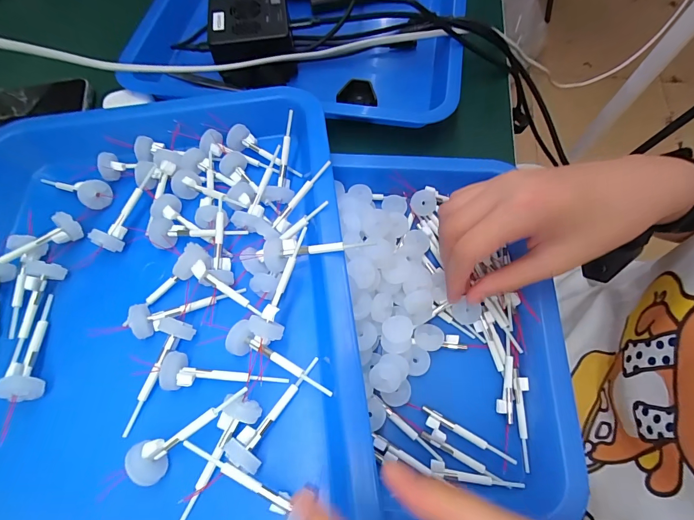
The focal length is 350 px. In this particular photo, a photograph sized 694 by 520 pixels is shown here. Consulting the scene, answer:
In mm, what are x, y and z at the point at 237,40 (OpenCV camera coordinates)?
(-99, -200, 326)

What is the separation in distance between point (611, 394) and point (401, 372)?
9.11 inches

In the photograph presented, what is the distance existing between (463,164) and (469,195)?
0.08 m

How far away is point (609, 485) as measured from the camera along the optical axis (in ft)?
0.93

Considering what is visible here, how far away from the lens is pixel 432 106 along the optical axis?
42.1cm

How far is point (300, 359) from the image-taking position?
21.4cm

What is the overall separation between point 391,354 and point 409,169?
0.493ft

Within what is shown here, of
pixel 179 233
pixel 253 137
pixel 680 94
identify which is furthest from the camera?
pixel 680 94

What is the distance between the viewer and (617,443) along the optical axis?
297mm

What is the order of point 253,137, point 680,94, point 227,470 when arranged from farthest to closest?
point 680,94, point 253,137, point 227,470

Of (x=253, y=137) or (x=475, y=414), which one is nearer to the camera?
(x=475, y=414)

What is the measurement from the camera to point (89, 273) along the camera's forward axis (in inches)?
9.66

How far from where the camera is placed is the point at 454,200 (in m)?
0.24

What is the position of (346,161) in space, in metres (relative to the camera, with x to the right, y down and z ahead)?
(0.000, -0.081, 0.292)

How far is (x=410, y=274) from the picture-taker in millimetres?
251

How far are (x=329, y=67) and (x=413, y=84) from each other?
3.95 inches

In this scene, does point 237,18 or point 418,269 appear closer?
point 418,269

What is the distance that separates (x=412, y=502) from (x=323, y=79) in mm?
380

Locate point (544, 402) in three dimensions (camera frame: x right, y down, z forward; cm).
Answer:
(13.1, 9.5, 23.0)

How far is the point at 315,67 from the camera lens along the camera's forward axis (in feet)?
1.21

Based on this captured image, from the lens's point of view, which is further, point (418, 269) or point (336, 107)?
point (336, 107)

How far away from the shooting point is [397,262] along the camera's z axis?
0.824 feet

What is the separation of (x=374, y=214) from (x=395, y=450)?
16.1 centimetres
